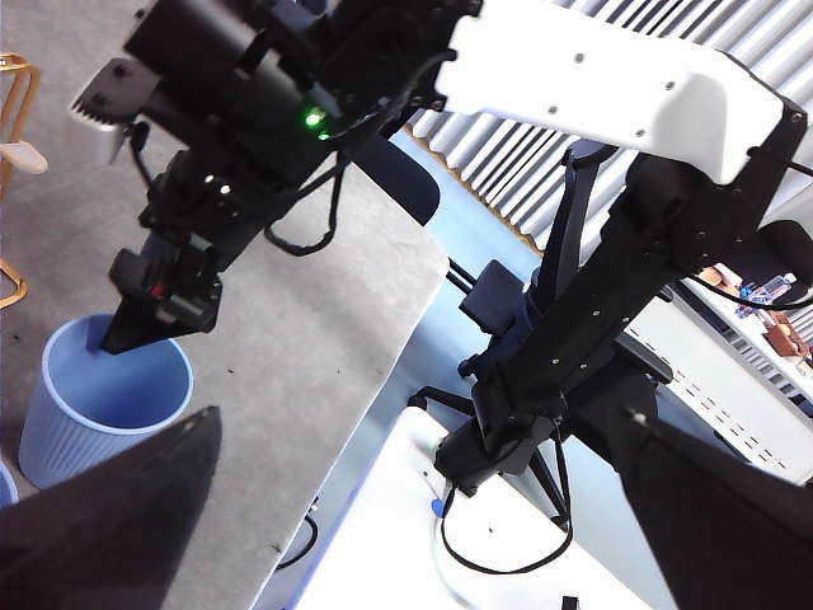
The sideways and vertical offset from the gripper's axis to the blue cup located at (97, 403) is 8 in to the left and 5 in down.
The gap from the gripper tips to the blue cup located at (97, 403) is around 13 in.
